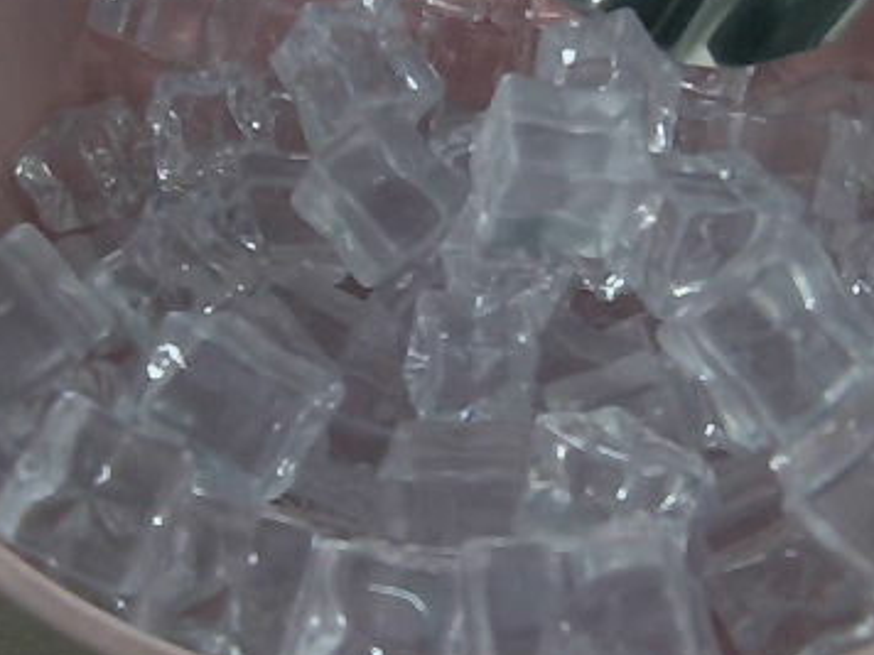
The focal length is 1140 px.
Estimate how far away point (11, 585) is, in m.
0.120
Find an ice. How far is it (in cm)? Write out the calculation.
Position in the image: (84, 170)
Opposite edges: (17, 182), (148, 150)
Apparent span = √((148 - 17)² + (182 - 150)²) = 135 px
True span ≈ 2.4 cm
Distance from the camera = focal length · true span / apparent span = 1140 · 2.4 / 135 = 20.3 cm
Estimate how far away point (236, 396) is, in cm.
17.3
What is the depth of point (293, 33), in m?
0.224
